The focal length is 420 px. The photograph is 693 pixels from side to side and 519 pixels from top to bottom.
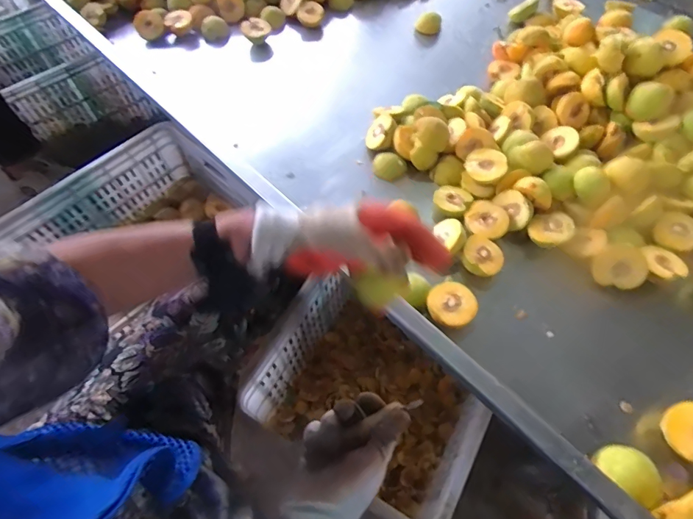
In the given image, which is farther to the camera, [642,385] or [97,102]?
[97,102]

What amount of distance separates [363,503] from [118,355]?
0.331 meters

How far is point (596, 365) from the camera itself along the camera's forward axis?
527mm

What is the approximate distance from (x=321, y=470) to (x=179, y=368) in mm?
213

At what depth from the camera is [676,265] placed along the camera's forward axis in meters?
0.574

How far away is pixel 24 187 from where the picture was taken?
1.237 m

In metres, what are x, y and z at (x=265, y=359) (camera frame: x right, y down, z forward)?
(-0.135, 0.166, 0.697)

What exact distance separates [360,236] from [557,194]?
1.277ft

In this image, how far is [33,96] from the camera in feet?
3.717

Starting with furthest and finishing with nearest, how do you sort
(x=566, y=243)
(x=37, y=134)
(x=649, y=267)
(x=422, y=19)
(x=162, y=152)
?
(x=37, y=134) → (x=162, y=152) → (x=422, y=19) → (x=566, y=243) → (x=649, y=267)

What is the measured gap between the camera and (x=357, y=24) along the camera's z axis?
0.964m

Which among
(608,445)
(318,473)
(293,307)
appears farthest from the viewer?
(293,307)

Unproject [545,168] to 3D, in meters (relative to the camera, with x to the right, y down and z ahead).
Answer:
(0.301, -0.137, 0.637)

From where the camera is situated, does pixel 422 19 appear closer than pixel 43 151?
Yes

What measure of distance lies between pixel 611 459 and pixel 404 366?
1.655 feet

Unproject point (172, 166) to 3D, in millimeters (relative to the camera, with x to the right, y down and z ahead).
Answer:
(-438, -234, 1061)

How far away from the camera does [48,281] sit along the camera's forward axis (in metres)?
0.321

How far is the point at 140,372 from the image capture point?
1.635 feet

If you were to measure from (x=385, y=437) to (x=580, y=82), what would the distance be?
2.188 ft

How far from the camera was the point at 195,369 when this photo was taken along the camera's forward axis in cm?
51.2

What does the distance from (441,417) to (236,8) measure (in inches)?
39.27

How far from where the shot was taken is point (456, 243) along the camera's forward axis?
582mm

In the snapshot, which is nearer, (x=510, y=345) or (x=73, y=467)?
(x=73, y=467)
